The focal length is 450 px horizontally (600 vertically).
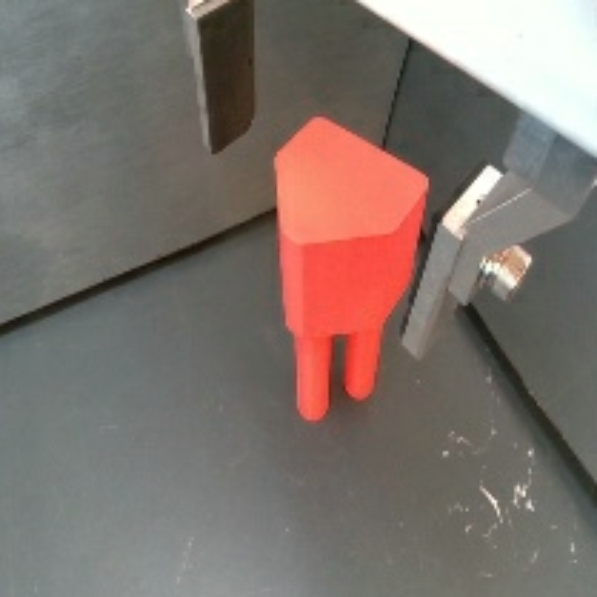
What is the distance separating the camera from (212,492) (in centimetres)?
21.0

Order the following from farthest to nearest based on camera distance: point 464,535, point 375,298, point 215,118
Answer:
point 464,535 > point 375,298 > point 215,118

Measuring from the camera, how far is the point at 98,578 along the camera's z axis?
0.19m

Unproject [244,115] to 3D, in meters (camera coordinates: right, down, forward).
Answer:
(-0.019, -0.047, 0.154)

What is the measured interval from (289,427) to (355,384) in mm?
37

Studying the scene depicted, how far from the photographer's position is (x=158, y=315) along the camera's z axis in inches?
10.33

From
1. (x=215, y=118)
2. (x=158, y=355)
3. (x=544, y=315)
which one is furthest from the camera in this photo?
(x=158, y=355)

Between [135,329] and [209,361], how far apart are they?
49 mm

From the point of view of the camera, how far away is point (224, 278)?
0.28m

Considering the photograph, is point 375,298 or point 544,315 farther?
point 544,315

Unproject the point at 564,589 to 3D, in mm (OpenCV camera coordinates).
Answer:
(112, 92, 188)

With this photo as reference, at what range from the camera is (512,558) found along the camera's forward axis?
194 millimetres

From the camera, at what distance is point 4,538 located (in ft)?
0.66

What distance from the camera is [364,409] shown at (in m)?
0.23

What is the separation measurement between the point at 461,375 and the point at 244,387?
0.12m

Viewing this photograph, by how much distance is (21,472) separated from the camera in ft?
0.71

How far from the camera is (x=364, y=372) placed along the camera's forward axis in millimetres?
216

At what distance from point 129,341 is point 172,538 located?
3.63 inches

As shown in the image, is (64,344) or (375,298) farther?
(64,344)

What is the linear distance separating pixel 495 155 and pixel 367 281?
137 mm

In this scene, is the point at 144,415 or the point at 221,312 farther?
the point at 221,312

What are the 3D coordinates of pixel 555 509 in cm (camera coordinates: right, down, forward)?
(11.7, 7.2, 20.5)

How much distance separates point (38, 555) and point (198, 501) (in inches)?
2.89
